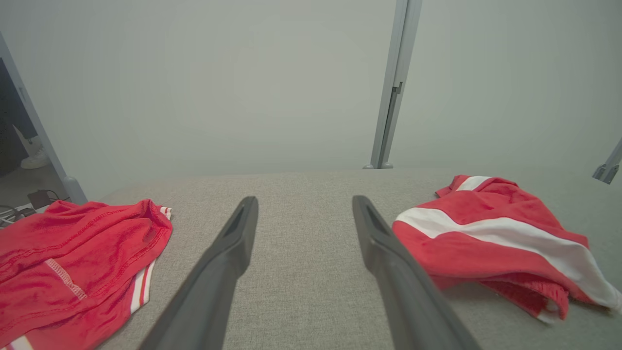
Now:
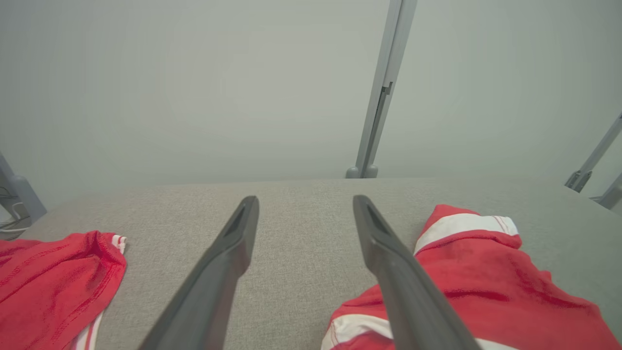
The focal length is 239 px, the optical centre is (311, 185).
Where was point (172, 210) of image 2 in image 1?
[207, 191]
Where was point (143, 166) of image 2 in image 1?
[177, 167]
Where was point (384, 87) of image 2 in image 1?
[394, 87]
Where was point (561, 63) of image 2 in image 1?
[572, 55]
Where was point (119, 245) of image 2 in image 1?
[166, 214]
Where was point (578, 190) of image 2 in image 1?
[608, 182]
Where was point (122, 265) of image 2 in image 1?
[169, 229]
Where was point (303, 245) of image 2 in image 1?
[320, 215]
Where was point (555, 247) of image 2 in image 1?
[562, 219]
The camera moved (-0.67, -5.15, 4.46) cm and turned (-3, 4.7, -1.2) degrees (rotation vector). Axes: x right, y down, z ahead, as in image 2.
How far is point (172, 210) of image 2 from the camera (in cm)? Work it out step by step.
Match in image 1: (207, 191)
Lens distortion: small
Corrected for the turn = (207, 191) rotated by (3, -4.7, 1.2) degrees = (183, 176)
Shift in y = 176 − 210 = -34 px
Pixels from centre = 176 − 185 = -9 px
Depth = (focal length × move down − pixels from centre × move ahead) ÷ shift = (239 × (-5.15) − (-9) × 4.46) ÷ (-34) = (-1230.85 − (-40.14)) ÷ (-34) = -1190.71 ÷ (-34) = 35.0 cm
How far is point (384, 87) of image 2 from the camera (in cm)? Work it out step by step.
Match in image 1: (394, 87)
Lens distortion: small
Corrected for the turn = (394, 87) rotated by (3, -4.7, 1.2) degrees = (376, 76)
Shift in y = 76 − 87 = -11 px
Pixels from centre = 76 − 185 = -109 px
Depth = (focal length × move down − pixels from centre × move ahead) ÷ shift = (239 × (-5.15) − (-109) × 4.46) ÷ (-11) = (-1230.85 − (-486.14)) ÷ (-11) = -744.71 ÷ (-11) = 67.7 cm
